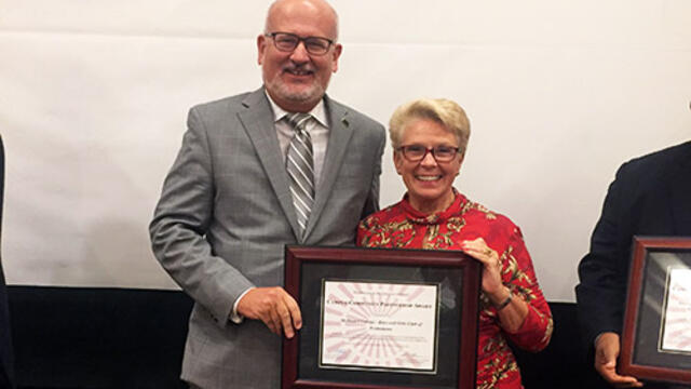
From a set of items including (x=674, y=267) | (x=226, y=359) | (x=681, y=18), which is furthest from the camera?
(x=681, y=18)

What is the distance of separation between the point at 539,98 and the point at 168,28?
1271 millimetres

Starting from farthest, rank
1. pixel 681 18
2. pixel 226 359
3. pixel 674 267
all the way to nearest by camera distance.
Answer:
pixel 681 18
pixel 226 359
pixel 674 267

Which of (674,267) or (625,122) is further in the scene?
(625,122)

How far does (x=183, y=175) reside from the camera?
1.67 meters

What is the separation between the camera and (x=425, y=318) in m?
1.44

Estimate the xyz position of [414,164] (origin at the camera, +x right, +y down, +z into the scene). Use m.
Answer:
(0.17, -0.07, 1.66)

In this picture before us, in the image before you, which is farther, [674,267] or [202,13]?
[202,13]

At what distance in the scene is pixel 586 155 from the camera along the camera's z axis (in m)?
2.30

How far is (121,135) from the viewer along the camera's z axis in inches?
94.0

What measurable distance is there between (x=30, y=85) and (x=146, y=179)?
519 millimetres

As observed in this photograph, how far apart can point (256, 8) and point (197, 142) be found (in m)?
0.82

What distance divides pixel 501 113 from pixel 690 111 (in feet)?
2.04

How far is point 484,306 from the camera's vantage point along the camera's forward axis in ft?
5.32

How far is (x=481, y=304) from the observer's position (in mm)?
1551

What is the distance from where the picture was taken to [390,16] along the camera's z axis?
2293 millimetres

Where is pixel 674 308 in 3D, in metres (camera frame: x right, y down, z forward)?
(0.68, 0.24, 1.42)

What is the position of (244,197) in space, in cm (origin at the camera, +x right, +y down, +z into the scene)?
(-24, 1, 167)

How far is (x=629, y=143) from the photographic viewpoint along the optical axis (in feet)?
7.48

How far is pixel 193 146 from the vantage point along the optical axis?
1676mm

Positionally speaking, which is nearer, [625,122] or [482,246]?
[482,246]

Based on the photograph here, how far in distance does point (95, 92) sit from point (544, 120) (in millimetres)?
1534

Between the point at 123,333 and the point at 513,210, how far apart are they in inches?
55.9
